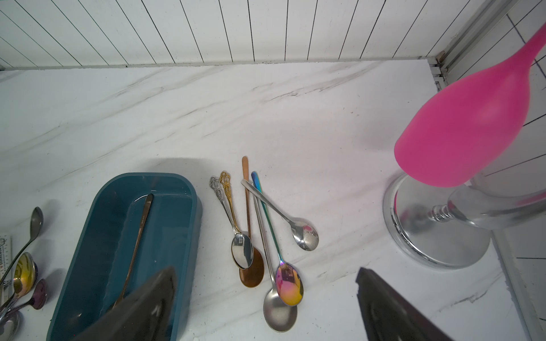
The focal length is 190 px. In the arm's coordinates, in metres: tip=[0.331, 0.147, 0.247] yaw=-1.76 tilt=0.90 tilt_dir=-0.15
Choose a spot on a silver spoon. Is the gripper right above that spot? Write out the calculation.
Silver spoon: at (304, 232)
Where the gripper would land: (273, 269)
Error right in the image ≈ 0.052 m
Error up in the image ≈ 0.053 m
Image right, in the arm's axes = (cos(yaw), sin(yaw)) = (cos(-1.76), sin(-1.76)) = (-0.188, -0.982)
Image up, in the arm's axes = (-sin(yaw), cos(yaw)) = (0.982, -0.188)
Move = error right × image right + error up × image up = 0.052 × (-0.188, -0.982) + 0.053 × (0.982, -0.188) = (0.042, -0.061) m
Target = tip + move = (0.331, 0.147) + (0.042, -0.061) = (0.373, 0.086) m
Distance to move = √(0.042² + (-0.061)²) = 0.074 m
Lined up (within 0.02 m)? 0.074 ≥ 0.02, so no
